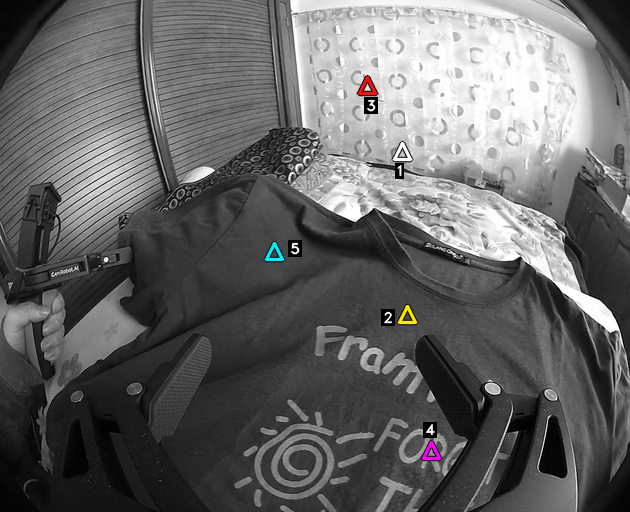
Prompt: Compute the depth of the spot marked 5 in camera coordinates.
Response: 274 mm

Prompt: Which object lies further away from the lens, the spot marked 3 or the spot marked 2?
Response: the spot marked 3

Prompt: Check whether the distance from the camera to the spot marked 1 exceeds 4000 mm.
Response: nope

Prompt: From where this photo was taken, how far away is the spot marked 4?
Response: 110 mm

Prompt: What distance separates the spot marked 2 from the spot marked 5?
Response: 158 mm

